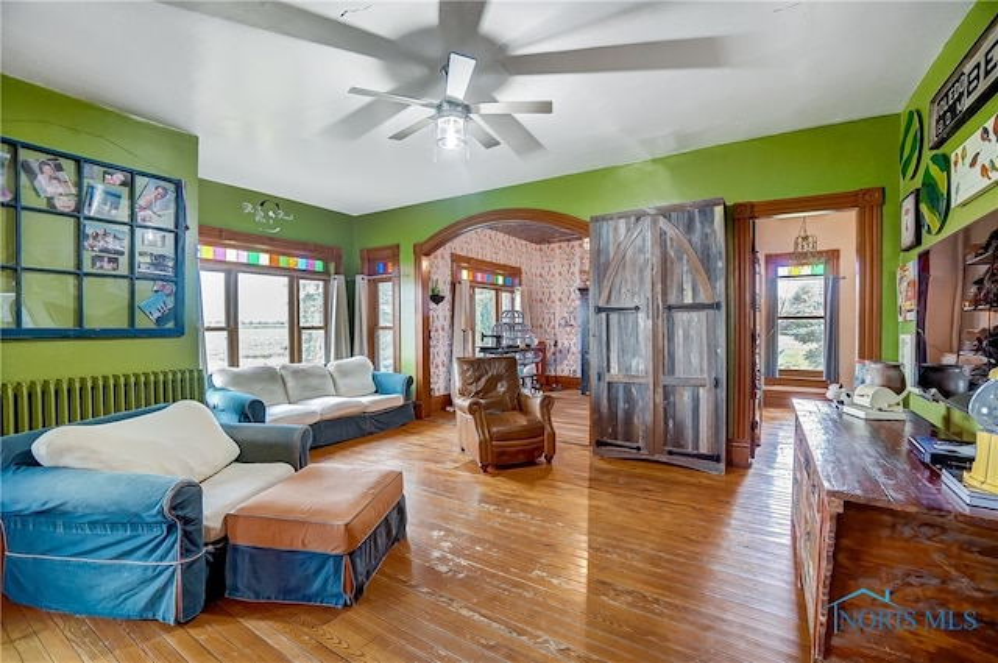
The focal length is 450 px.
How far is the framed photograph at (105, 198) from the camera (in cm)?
313.5
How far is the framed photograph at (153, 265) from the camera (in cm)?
340.4
